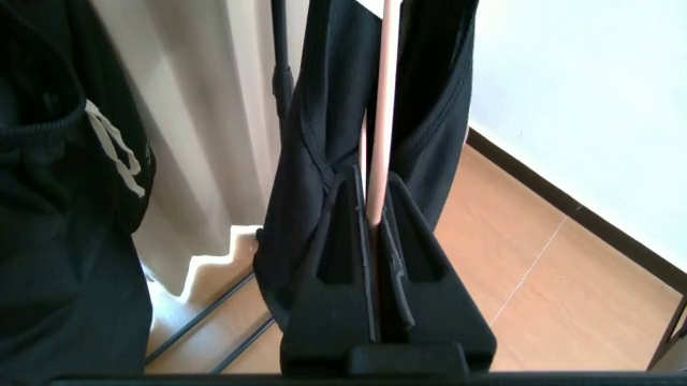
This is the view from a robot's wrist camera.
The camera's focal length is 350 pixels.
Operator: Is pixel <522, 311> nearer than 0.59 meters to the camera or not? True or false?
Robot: false
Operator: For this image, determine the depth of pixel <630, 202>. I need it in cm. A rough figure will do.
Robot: 119 centimeters.
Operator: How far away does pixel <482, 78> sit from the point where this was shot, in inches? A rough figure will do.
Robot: 52 inches.
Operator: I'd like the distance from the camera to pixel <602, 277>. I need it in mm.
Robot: The camera is 1258 millimeters from pixel <602, 277>.
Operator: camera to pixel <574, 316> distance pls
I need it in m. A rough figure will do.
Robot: Maybe 1.17 meters.
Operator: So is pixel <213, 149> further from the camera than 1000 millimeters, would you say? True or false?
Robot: false
